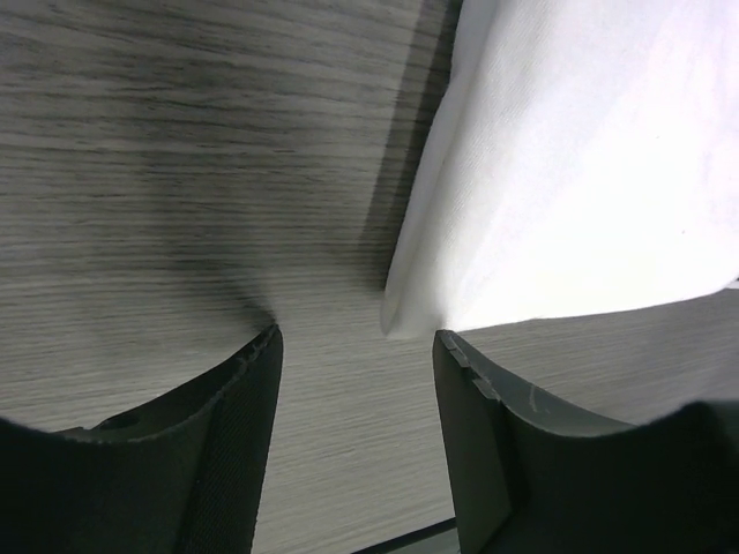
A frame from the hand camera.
Find the real distance, not the image one, between the surface at (504,476) and the surface at (329,438). Use m.
Answer: 0.136 m
Depth of the surface at (329,438) from the viewer? Use m.
Answer: 0.200 m
Q: distance between the surface at (721,170) and the surface at (580,426)? Use m.
Answer: 0.168 m
Which object has the greater depth, the surface at (721,170) or the surface at (151,285)?
Answer: The surface at (721,170)
Which one is closer up, the surface at (504,476) or the surface at (310,342)?
Answer: The surface at (504,476)
How far back from the lens is the surface at (286,118)? Use m.
Answer: 0.109 m
Along the viewing direction, how far away is the surface at (580,426)? Use m.
Answer: 0.068 m
Give the 3D distance separating the surface at (286,118) and the surface at (310,342). Use m.
Answer: 0.078 m
